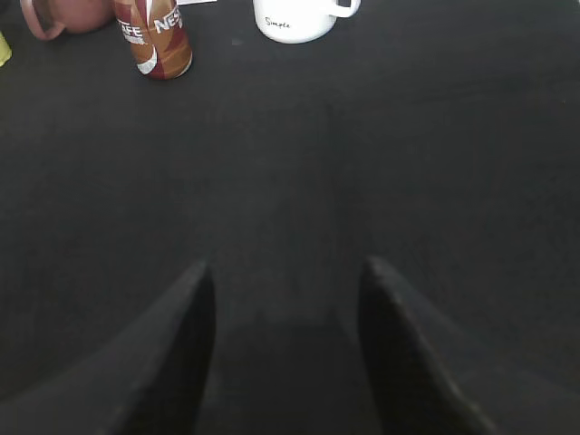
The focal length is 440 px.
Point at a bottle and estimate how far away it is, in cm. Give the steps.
Location: (151, 23)
Endpoints: (130, 44), (182, 24)
Span in the image = sqrt((182 - 130)^2 + (44 - 24)^2) = 56 px
Actual span: about 4.8 cm
Depth = focal length * actual span / span in the image = 440 * 4.8 / 56 = 37.7 cm
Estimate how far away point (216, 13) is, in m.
0.478
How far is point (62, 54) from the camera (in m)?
0.458
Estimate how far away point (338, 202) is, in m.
0.316
